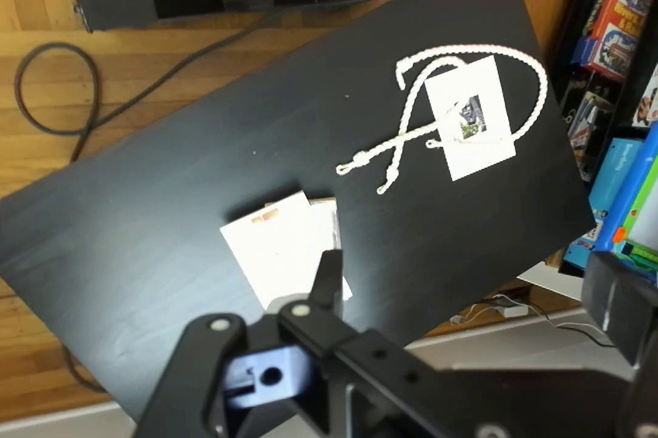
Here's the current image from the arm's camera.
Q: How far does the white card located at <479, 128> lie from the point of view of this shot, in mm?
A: 776 mm, roughly.
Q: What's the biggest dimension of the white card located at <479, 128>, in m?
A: 0.178 m or so.
